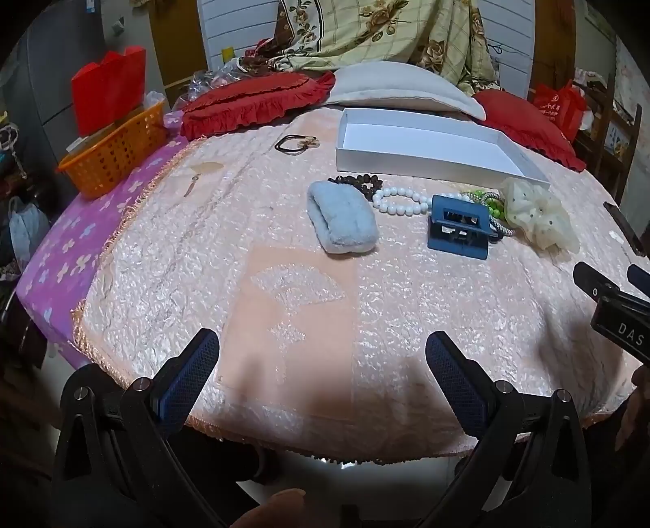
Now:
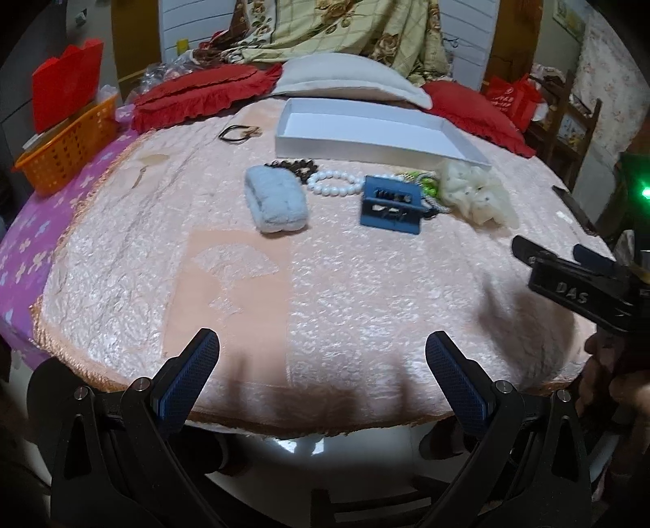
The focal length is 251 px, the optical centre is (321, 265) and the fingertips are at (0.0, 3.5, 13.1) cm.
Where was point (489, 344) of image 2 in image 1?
[547, 378]
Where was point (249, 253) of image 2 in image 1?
[314, 275]
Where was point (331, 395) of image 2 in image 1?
[393, 429]
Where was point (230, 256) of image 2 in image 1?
[293, 277]
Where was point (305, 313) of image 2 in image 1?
[373, 343]
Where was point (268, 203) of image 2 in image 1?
[336, 223]
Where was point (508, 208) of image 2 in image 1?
[569, 231]
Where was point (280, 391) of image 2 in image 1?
[341, 424]
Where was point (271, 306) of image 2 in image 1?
[338, 334]
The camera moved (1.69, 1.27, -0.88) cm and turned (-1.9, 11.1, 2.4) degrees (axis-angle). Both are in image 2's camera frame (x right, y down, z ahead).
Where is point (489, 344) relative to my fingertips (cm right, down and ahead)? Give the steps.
Same point in image 1: (547, 378)
Lens distortion: too large to triangulate
Estimated depth ≈ 16.6 cm
Right of the camera ≈ 13.9 cm
Down from the camera ≈ 6.5 cm
Offset = (right, down, depth) - fingertips = (13.9, 6.5, 16.6) - (0.0, 3.5, 13.1) = (13.9, 3.0, 3.5) cm
If I closed now, would that point be between the fingertips? no
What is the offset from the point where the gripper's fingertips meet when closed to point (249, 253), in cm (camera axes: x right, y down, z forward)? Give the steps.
Same point in image 1: (314, 275)
Lens distortion: too large to triangulate
Estimated depth ≈ 20.8 cm
Right of the camera ≈ -6.1 cm
Down from the camera ≈ -1.1 cm
Offset = (right, down, depth) - fingertips = (-6.1, -1.1, 20.8) - (0.0, 3.5, 13.1) = (-6.1, -4.6, 7.7) cm
If I closed now, would that point be between the fingertips? no
